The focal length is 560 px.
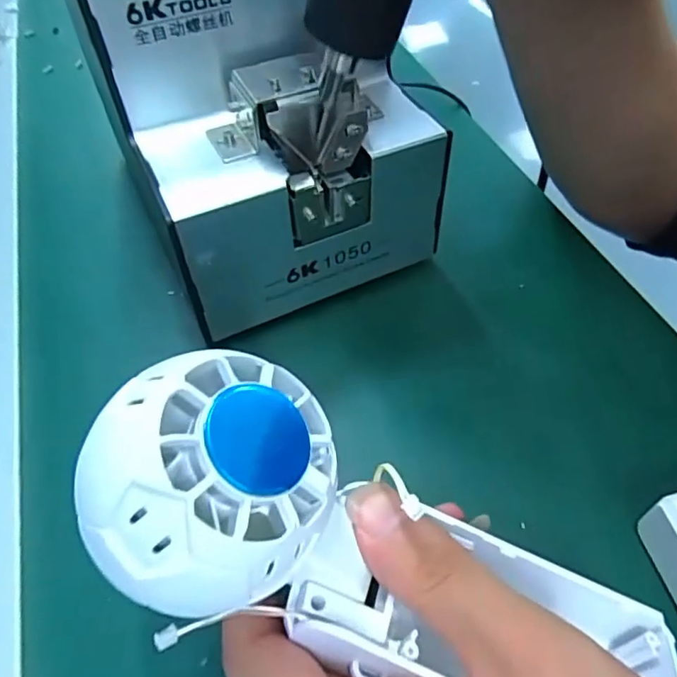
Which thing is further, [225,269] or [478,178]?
[478,178]

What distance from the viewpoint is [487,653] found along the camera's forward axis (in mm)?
132

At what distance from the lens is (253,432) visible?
0.139 m

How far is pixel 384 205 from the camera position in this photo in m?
0.251

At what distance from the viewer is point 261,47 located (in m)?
0.230

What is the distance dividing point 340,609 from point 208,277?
0.136 metres

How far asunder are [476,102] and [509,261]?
0.151m

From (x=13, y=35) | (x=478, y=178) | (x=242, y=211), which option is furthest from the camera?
(x=13, y=35)

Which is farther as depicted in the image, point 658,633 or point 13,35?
point 13,35

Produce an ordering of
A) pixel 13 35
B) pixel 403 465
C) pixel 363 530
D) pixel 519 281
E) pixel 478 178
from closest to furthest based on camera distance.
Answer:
pixel 363 530, pixel 403 465, pixel 519 281, pixel 478 178, pixel 13 35

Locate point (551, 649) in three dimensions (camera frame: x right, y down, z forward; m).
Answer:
(0.049, 0.071, 0.132)

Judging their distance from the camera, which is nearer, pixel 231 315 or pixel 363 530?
pixel 363 530

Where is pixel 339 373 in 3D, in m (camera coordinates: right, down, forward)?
(0.001, 0.016, 0.272)

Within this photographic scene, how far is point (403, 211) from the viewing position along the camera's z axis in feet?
0.851

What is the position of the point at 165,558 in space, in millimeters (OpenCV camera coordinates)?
(-36, 46, 127)

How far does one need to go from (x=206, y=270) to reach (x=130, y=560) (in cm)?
12.8

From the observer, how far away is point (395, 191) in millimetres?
247

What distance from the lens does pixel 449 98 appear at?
1.274ft

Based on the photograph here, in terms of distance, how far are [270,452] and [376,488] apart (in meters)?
0.042

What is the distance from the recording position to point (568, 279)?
29.4 centimetres

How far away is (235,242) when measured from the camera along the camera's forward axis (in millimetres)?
226

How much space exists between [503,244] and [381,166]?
4.68 inches

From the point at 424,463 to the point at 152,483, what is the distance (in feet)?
0.485
